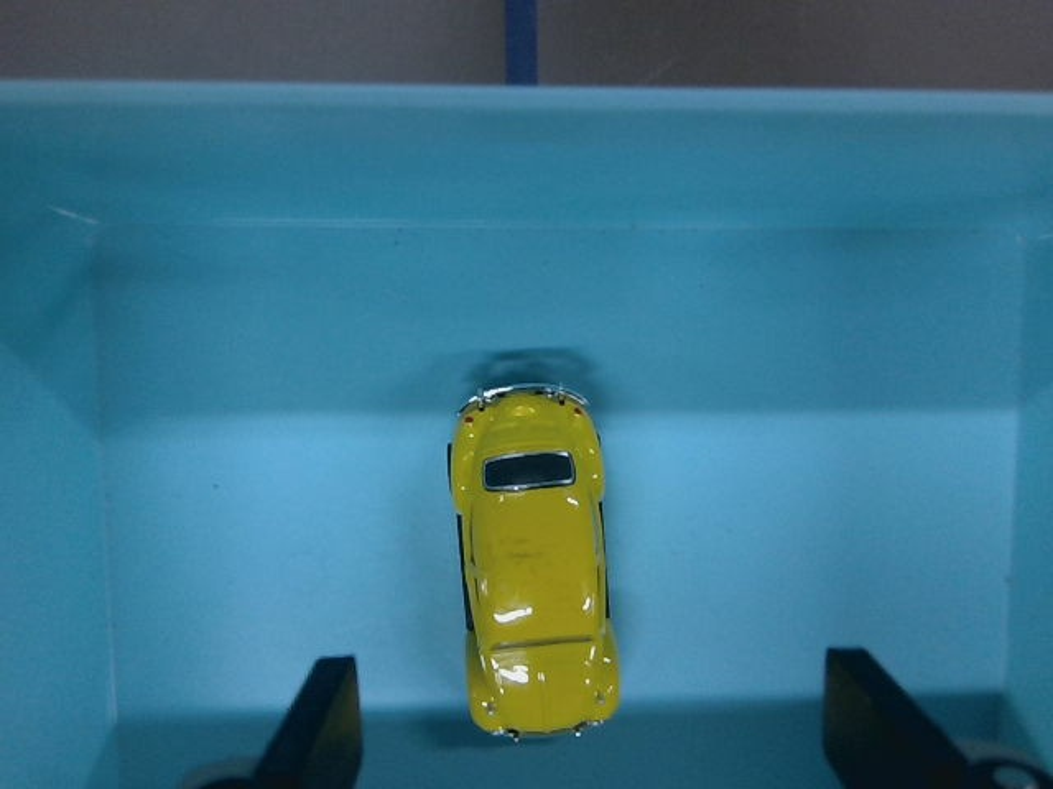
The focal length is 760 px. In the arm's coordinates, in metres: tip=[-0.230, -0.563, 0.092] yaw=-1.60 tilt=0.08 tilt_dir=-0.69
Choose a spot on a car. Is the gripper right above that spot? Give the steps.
Car: pixel (528, 607)
Spot straight below the gripper: (565, 600)
Offset right in the image ≈ -0.011 m
Offset up in the image ≈ -0.001 m
Image right, in the arm's axes = (cos(yaw), sin(yaw)) = (cos(-1.60), sin(-1.60)) = (-0.029, -1.000)
Image up, in the arm's axes = (-sin(yaw), cos(yaw)) = (1.000, -0.029)
Move = offset right × image right + offset up × image up = -0.011 × (-0.029, -1.000) + (-0.001) × (1.000, -0.029) = (-0.001, 0.011) m
Goal = tip + move = (-0.230, -0.563) + (-0.001, 0.011) = (-0.231, -0.552) m
Distance to move = √((-0.001)² + 0.011²) = 0.011 m
Lined up (within 0.02 m)? 0.011 < 0.02, so yes
